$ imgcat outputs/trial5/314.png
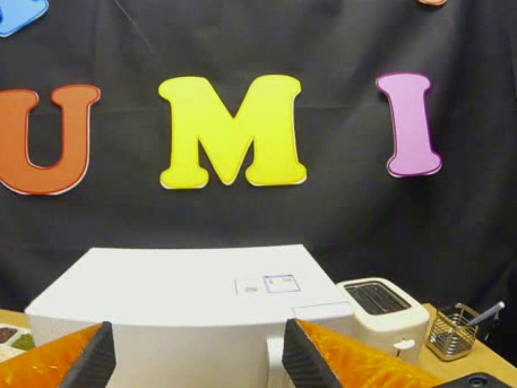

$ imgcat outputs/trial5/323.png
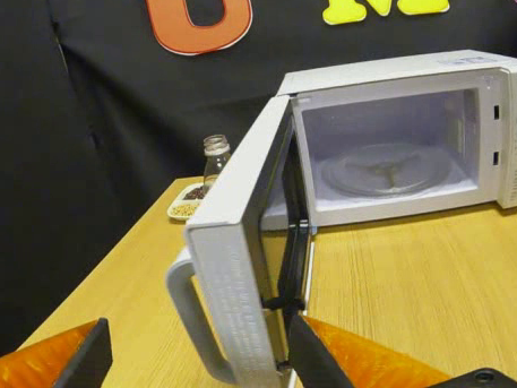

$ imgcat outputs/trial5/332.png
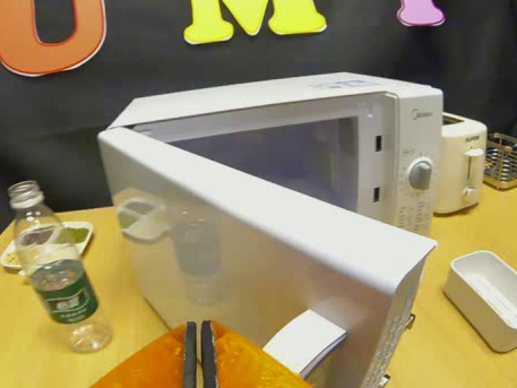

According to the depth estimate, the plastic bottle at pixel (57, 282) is 28.8 cm from the camera.
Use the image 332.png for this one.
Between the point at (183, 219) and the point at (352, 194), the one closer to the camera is the point at (183, 219).
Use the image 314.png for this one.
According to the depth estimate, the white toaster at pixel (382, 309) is 51.0 cm from the camera.
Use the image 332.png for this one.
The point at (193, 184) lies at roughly 19.3 cm from the camera.
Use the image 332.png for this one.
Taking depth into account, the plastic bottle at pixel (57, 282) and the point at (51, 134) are 51.4 cm apart.
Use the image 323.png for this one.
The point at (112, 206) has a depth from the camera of 94.1 cm.
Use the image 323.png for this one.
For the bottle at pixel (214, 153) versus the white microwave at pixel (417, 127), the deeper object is the white microwave.
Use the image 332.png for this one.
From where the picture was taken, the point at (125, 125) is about 33.2 cm away.
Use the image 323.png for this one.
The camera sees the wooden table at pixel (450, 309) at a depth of 33.8 cm.
